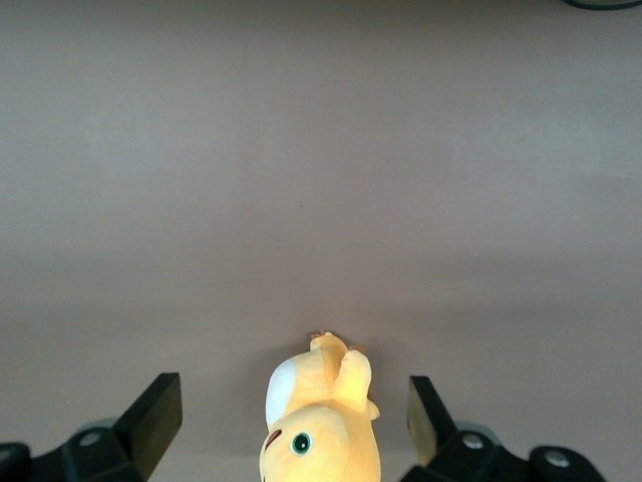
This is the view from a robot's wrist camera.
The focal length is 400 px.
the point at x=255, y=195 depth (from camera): 0.529 m.
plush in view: True.
